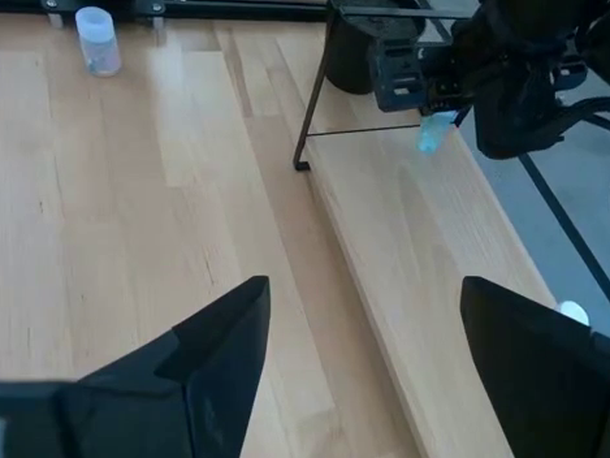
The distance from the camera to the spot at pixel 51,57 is 45.9 cm.
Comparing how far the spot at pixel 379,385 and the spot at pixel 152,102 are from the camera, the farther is the spot at pixel 152,102.
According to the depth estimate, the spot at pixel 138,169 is 42.1 cm from the camera.
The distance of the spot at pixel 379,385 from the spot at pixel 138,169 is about 30.6 cm.
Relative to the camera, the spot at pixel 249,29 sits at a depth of 55.8 cm.
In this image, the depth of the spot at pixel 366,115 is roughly 53.3 cm.
